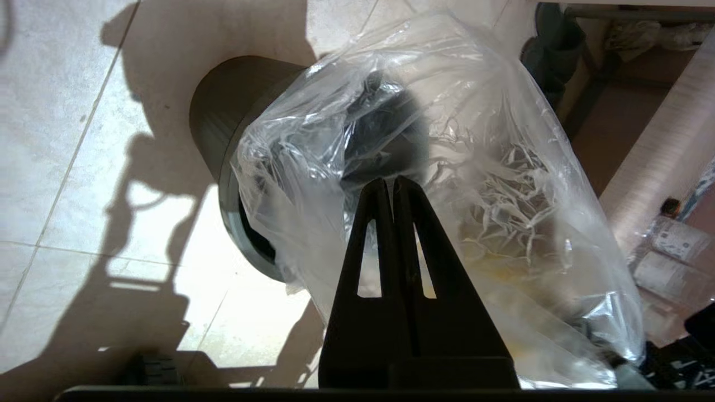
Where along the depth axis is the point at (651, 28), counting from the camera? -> The camera is 95.0 cm from the point at (651, 28).
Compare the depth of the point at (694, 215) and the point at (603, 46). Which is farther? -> The point at (603, 46), by depth.
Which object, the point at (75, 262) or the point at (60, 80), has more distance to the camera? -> The point at (75, 262) is more distant.
